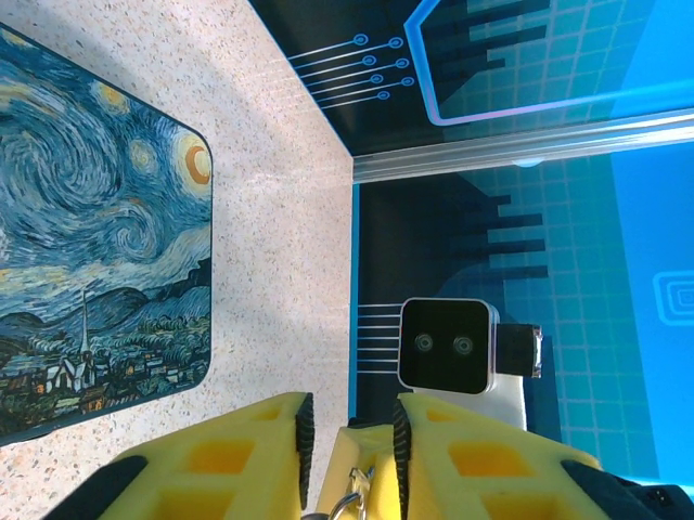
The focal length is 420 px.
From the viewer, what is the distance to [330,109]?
0.644 meters

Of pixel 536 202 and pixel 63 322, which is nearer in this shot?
pixel 63 322

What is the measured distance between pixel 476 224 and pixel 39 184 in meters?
0.655

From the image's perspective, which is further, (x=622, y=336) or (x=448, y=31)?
(x=622, y=336)

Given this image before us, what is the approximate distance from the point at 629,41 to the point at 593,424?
1.634ft

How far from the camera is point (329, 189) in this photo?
2.021ft

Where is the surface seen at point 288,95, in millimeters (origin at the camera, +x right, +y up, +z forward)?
(-70, 197, 507)

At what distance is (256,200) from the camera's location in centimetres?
41.7

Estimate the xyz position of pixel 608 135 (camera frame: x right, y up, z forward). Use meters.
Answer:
(0.410, 0.194, 0.655)

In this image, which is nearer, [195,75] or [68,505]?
[68,505]

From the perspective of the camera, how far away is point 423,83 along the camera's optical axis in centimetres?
58.8

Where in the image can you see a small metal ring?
[345, 501]

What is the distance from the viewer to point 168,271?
19.1cm

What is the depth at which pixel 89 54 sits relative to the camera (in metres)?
0.246

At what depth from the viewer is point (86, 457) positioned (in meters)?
0.227

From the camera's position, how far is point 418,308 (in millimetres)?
199

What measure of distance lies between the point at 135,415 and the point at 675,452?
2.105ft

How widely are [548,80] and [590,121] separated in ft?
0.452
